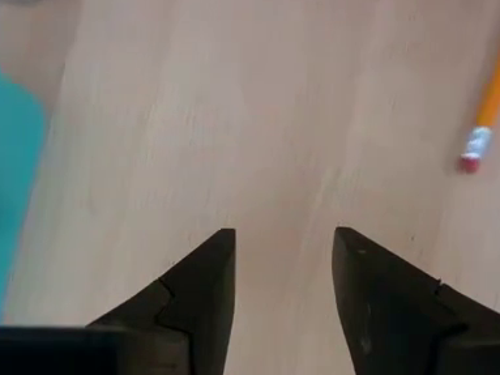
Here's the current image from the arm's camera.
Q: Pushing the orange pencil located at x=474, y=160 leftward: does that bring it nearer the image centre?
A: yes
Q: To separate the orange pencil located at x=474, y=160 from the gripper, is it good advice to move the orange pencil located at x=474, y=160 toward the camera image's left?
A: no
